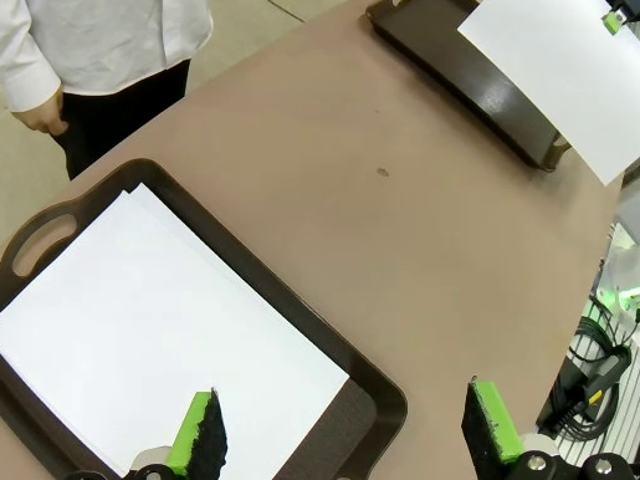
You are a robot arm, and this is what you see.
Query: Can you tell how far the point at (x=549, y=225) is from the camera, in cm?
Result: approximately 63.2 centimetres
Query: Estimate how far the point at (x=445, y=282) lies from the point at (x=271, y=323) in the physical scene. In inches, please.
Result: approximately 8.7 inches
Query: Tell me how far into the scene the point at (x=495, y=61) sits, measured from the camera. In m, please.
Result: approximately 0.509 metres
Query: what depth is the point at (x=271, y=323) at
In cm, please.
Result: approximately 44.4 centimetres
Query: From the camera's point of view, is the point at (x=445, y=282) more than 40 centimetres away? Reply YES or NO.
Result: YES
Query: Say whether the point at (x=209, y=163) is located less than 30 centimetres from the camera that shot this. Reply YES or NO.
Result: NO
